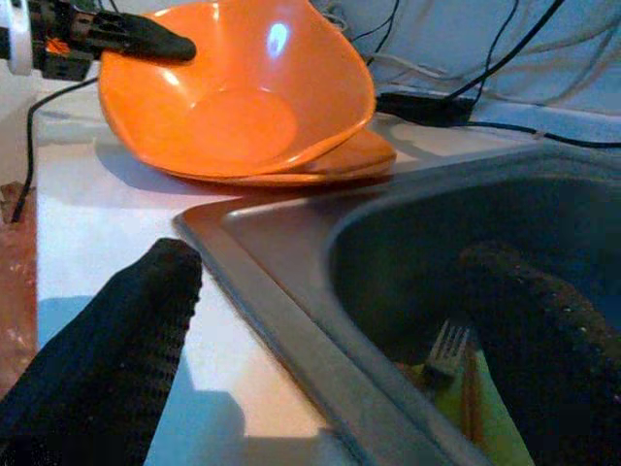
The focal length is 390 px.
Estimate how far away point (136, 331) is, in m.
0.067
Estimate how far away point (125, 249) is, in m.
0.197
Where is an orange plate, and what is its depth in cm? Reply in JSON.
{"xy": [275, 89], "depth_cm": 34.4}
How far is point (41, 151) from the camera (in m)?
0.344
